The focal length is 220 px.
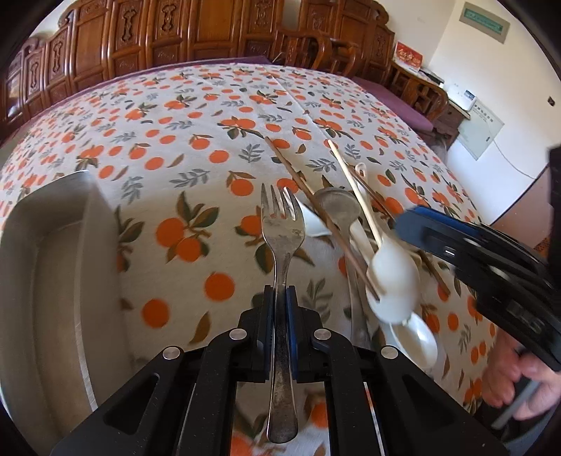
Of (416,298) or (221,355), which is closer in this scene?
(221,355)

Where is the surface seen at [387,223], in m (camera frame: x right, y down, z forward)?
(0.110, -0.015, 0.202)

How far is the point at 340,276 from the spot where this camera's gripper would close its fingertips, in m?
0.057

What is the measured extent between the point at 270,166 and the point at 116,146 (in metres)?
0.200

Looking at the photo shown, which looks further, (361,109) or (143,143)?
(361,109)

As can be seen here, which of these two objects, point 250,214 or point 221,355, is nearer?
point 221,355

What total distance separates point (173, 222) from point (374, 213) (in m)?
0.190

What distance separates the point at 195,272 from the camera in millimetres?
142

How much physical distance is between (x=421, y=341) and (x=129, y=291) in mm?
229

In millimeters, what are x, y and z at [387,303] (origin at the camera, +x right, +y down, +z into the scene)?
(77, 46, 136)

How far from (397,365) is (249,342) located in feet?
0.184

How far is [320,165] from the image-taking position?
230 millimetres

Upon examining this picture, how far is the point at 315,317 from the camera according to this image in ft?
0.309

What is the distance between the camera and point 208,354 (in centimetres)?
6.5

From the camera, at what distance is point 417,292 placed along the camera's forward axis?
0.141 metres

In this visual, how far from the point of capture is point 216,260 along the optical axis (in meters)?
0.150

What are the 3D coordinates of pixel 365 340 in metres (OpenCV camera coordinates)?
(0.063, 0.075, 0.138)

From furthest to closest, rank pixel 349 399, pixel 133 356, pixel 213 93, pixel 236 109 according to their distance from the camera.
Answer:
pixel 213 93 > pixel 236 109 > pixel 133 356 > pixel 349 399

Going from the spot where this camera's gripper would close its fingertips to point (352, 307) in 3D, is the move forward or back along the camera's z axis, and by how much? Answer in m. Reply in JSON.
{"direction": "forward", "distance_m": 0.019}

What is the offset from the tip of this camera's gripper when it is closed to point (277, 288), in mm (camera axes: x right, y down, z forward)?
(-1, -7, -15)

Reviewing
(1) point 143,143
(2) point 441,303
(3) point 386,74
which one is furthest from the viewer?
(3) point 386,74

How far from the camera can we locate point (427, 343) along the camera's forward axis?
0.131m

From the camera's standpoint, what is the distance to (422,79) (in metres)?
0.798

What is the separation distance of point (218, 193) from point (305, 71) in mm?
530

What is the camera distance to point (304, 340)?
7.9cm

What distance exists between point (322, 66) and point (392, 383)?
809mm

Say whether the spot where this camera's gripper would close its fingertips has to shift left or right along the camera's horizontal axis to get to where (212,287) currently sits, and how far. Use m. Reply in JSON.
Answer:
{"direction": "left", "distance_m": 0.046}
